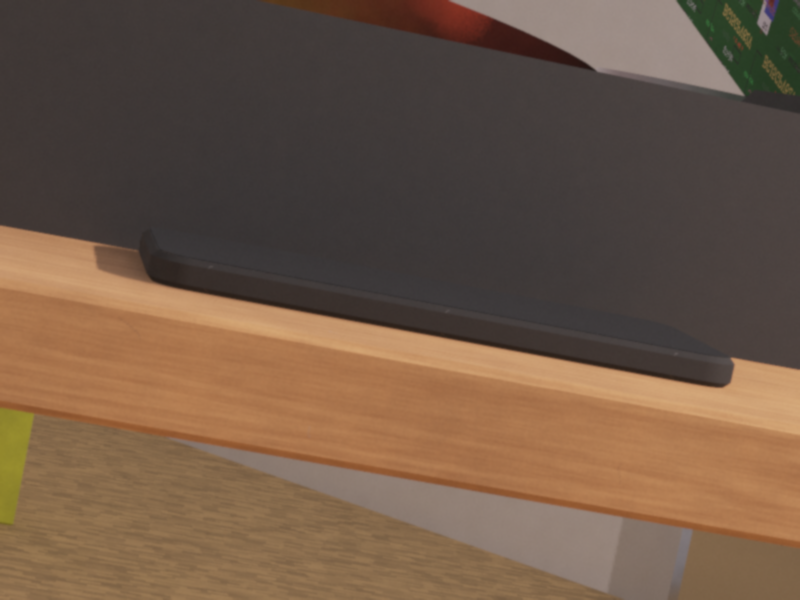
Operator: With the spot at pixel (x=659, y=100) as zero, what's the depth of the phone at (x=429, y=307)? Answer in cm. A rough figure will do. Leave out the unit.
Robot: -9
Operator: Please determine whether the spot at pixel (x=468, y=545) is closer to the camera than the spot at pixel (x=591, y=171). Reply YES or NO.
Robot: NO
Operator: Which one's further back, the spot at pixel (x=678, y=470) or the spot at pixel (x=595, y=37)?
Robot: spot at pixel (x=595, y=37)
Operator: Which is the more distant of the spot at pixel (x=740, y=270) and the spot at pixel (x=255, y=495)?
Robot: spot at pixel (x=255, y=495)
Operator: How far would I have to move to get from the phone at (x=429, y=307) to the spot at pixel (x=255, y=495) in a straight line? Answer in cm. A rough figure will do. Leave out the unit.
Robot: 380
